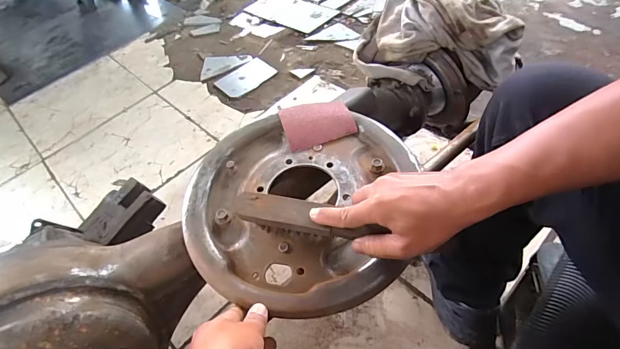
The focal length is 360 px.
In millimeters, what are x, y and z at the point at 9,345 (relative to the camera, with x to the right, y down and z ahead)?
(-272, 154, 330)

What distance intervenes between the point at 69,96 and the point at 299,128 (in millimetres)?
1076

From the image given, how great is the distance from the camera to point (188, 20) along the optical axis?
57.47 inches

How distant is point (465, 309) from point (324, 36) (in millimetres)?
994

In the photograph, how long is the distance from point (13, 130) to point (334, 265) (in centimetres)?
121.2

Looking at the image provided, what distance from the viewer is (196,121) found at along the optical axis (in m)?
1.104

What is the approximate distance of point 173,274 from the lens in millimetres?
447

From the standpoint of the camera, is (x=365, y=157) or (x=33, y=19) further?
(x=33, y=19)

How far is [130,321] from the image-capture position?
16.01 inches

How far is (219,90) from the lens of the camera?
117.4 cm

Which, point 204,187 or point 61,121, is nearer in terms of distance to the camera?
point 204,187

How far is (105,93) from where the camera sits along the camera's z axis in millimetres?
1210

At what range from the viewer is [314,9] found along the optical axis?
140.0cm

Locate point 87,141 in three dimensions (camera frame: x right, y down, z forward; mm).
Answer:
(-661, -98, 1085)

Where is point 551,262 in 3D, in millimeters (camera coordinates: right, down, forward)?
(335, 122, 505)

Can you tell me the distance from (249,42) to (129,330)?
1157 mm

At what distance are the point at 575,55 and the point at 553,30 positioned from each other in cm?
11.6

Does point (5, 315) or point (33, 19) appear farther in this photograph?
point (33, 19)

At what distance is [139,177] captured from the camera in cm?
98.3

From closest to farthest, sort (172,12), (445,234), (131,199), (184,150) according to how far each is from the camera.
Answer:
(445,234) < (131,199) < (184,150) < (172,12)

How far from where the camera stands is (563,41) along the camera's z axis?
3.457 feet

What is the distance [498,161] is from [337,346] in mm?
498

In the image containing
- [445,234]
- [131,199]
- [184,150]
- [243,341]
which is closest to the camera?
[243,341]
